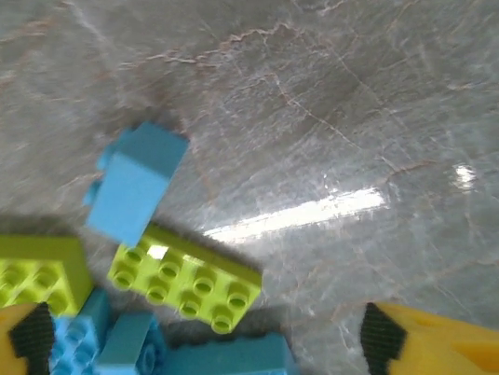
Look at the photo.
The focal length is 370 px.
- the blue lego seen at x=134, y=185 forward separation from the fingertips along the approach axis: 3.4 cm
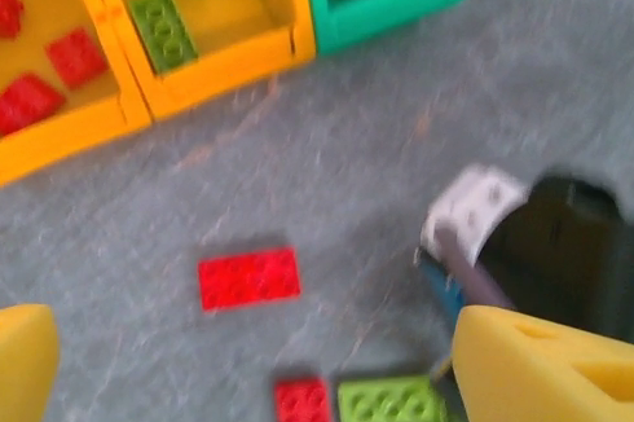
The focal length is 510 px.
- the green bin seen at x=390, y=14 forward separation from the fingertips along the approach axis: 29.0 cm
